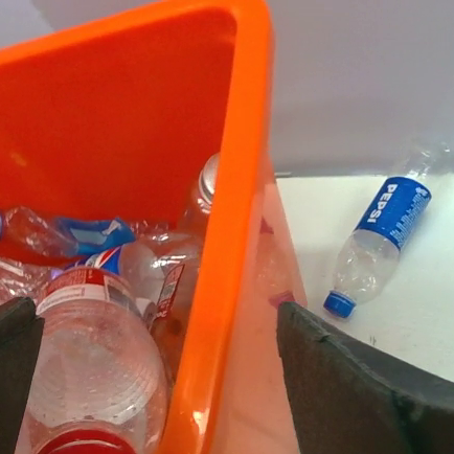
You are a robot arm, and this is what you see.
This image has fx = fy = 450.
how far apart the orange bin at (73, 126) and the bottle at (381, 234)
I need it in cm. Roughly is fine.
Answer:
35 centimetres
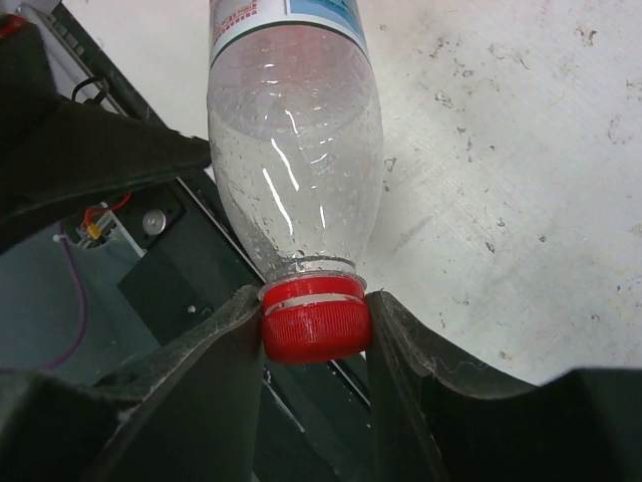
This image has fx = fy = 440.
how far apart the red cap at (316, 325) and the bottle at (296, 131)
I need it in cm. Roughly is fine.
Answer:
6 centimetres
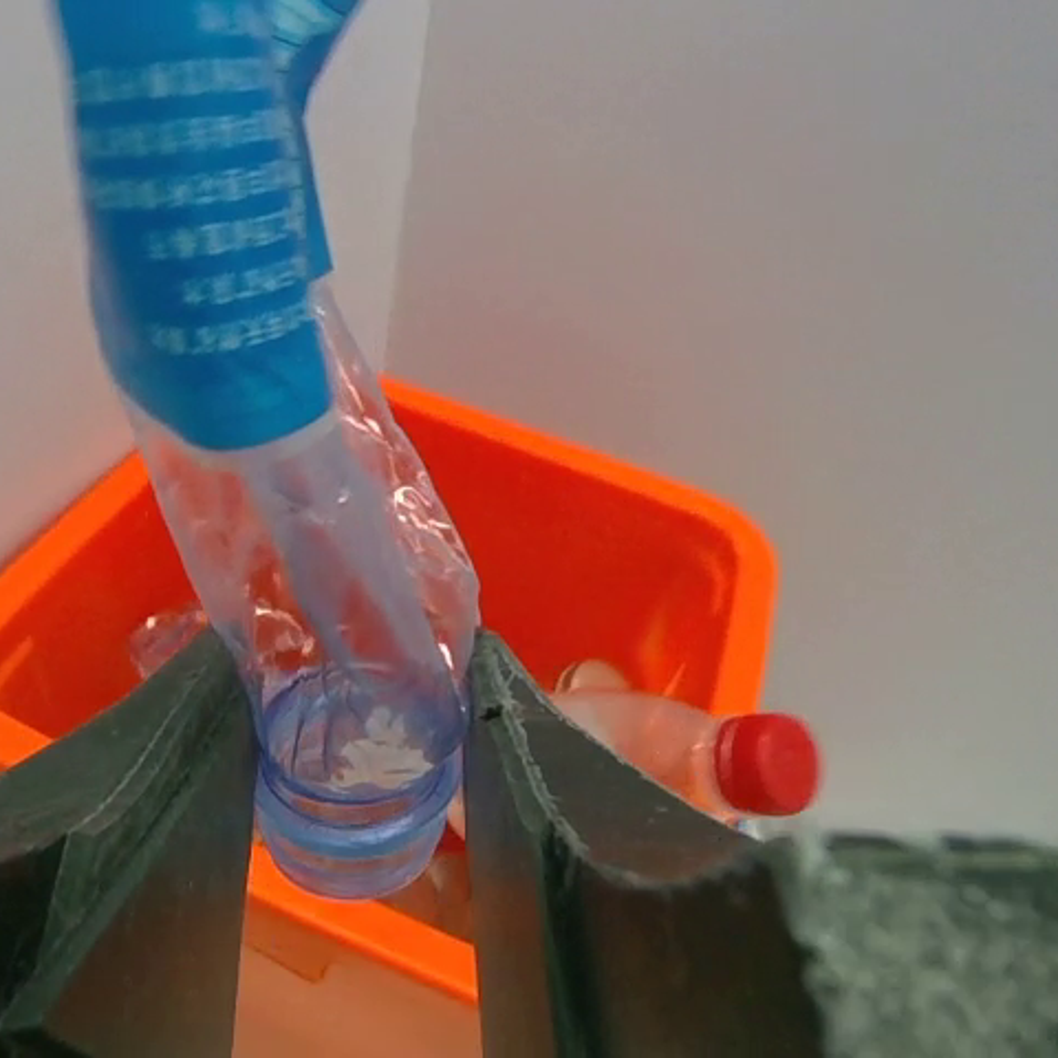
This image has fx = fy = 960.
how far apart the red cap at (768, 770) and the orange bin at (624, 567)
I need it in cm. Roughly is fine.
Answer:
24 centimetres
